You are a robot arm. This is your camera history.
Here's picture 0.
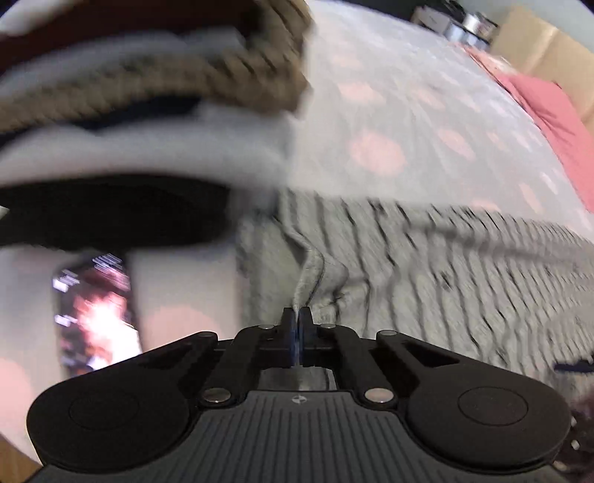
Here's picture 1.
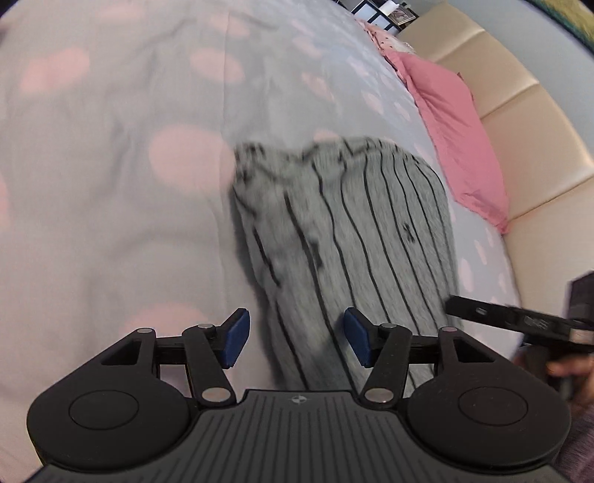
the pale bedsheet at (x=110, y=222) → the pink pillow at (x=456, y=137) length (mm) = 889
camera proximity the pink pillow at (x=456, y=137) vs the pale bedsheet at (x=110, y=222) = pale bedsheet
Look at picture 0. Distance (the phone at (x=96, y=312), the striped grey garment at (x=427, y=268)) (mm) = 251
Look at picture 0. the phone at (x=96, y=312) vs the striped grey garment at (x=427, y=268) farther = striped grey garment
